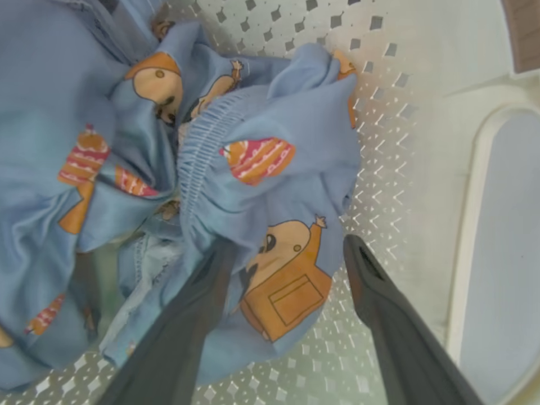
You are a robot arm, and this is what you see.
As far as I can tell, the cream perforated plastic basket at pixel (432, 113) is 91 millimetres from the camera.
Point (481, 102) has a depth from the camera of 78 millimetres.
Of point (161, 115) and point (8, 200), the one in front from the camera's view is point (8, 200).
Point (306, 27) sits 108 millimetres from the camera.
The camera is separated from point (385, 92) by 104 millimetres.
The z-distance from the camera to point (379, 16) is 89 millimetres.
The estimated distance from the cream perforated plastic basket at pixel (432, 113) to point (265, 21) is 76 millimetres.
